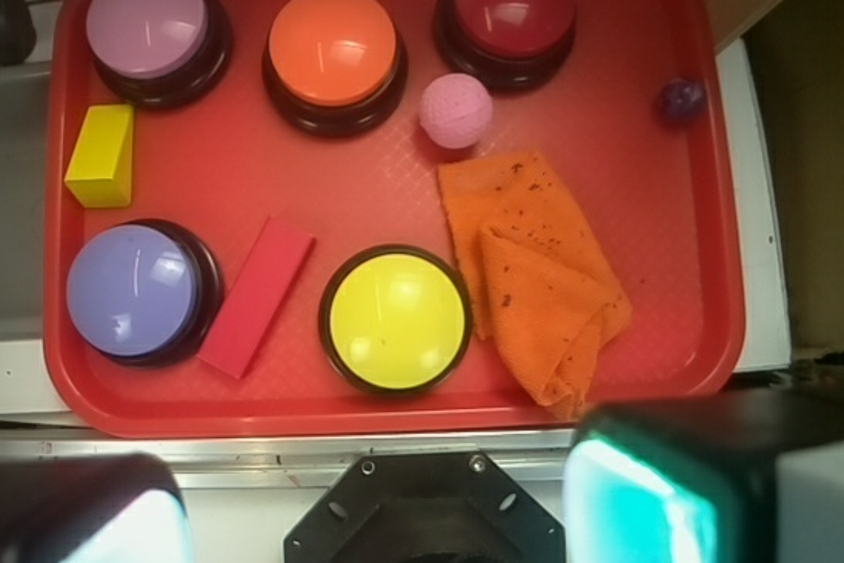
Prompt: Depth to the small pink dimpled ball seen at <455, 111>, please. [meters] Tell me briefly.
Response: Approximately 0.275 m.

Prompt: how wide would u say the small pink dimpled ball seen at <455, 111> is
[meters] Tell me briefly.
Response: I'd say 0.041 m.

Prompt: Estimate the distance that separates the red tray seen at <394, 188> and the small pink dimpled ball seen at <455, 111>. [meters] Tell me briefly.
Response: It comes to 0.055 m.

Prompt: What's the depth to the pink button seen at <151, 29> (meters)? Tell me briefly.
Response: About 0.272 m.

